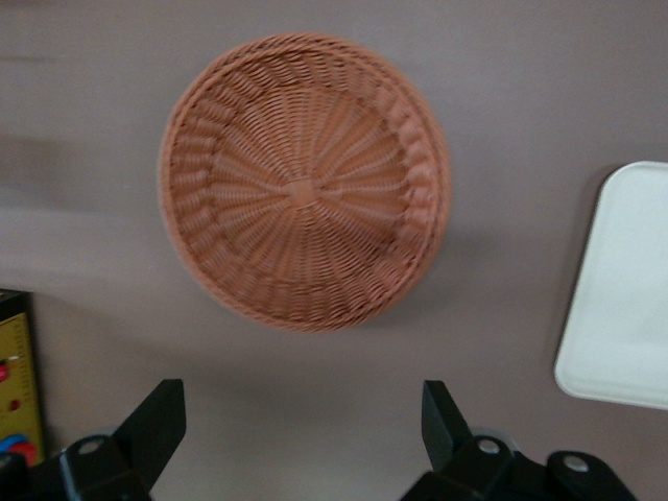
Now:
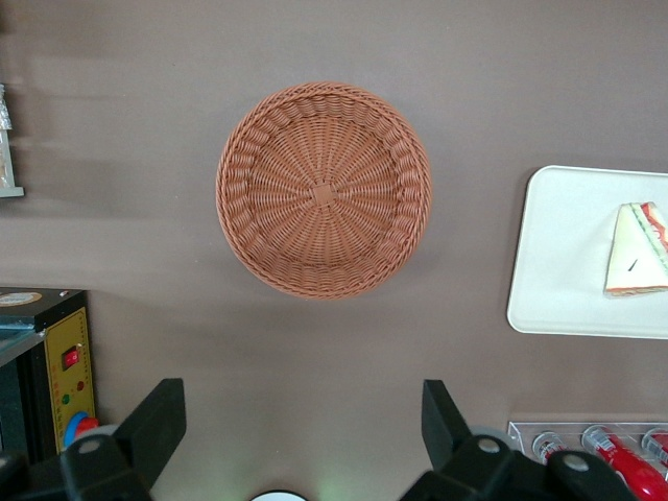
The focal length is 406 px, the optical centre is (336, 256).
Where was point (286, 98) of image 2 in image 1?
[246, 57]
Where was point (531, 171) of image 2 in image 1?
[608, 170]
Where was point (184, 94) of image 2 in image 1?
[133, 55]
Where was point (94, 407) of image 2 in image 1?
[40, 426]
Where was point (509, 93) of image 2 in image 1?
[583, 51]
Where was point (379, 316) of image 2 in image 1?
[376, 354]
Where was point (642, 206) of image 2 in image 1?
out of view
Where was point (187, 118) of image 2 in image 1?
[137, 86]
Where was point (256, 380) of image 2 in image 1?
[221, 416]
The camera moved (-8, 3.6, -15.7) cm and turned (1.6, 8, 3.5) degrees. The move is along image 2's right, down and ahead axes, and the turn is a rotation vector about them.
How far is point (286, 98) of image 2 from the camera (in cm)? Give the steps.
Match in image 1: (246, 57)
Lens distortion: small
Without the rotation = (246, 57) rotated by (-1.6, -8, -3.5) degrees = (174, 70)
Parallax in x = 174 - 286 = -112 px
Pixels from centre = 174 - 336 = -162 px
Depth = (focal length * move right - pixels from centre * move ahead) / parallax = (406 * (-8) - (-162) * (-15.7)) / (-112) = (-3248 - 2543.4) / (-112) = -5791.4 / (-112) = 51.7 cm
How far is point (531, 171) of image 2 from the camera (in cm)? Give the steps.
Match in image 1: (608, 170)
Lens distortion: small
Without the rotation = (608, 170) rotated by (-1.6, -8, -3.5) degrees = (526, 174)
Parallax in x = 526 - 531 = -5 px, too small to triangulate
Estimated depth: about 60.8 cm
